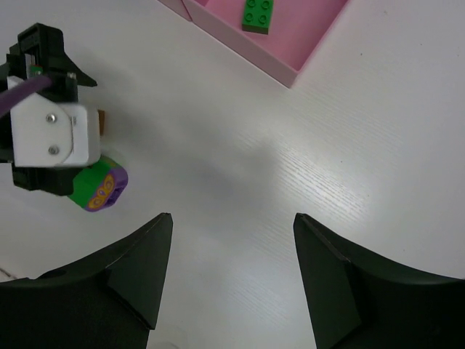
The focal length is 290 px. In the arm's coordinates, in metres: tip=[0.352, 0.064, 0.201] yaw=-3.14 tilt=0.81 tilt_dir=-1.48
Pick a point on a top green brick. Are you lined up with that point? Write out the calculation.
Top green brick: at (259, 10)
Spot straight below the gripper: (248, 186)
Gap right in the image ≈ 0.013 m
Gap up in the image ≈ 0.203 m
Image right, in the arm's axes = (cos(yaw), sin(yaw)) = (cos(-3.14), sin(-3.14)) = (-1.000, -0.002)
Image up, in the arm's axes = (-sin(yaw), cos(yaw)) = (0.002, -1.000)
Move = gap right × image right + gap up × image up = 0.013 × (-1.000, -0.002) + 0.203 × (0.002, -1.000) = (-0.013, -0.203) m
New position = tip + move = (0.352, 0.064) + (-0.013, -0.203) = (0.339, -0.139) m
Length of the move = √((-0.013)² + (-0.203)²) = 0.203 m
Lined up (within 0.02 m)? 0.203 ≥ 0.02, so no
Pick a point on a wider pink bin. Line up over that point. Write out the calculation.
Wider pink bin: at (286, 54)
Spot straight below the gripper: (248, 186)
Gap right in the image ≈ 0.046 m
Gap up in the image ≈ 0.160 m
Image right, in the arm's axes = (cos(yaw), sin(yaw)) = (cos(-3.14), sin(-3.14)) = (-1.000, -0.002)
Image up, in the arm's axes = (-sin(yaw), cos(yaw)) = (0.002, -1.000)
Move = gap right × image right + gap up × image up = 0.046 × (-1.000, -0.002) + 0.160 × (0.002, -1.000) = (-0.046, -0.160) m
New position = tip + move = (0.352, 0.064) + (-0.046, -0.160) = (0.306, -0.096) m
Length of the move = √((-0.046)² + (-0.160)²) = 0.166 m
Lined up already (within 0.02 m)? 0.166 ≥ 0.02, so no
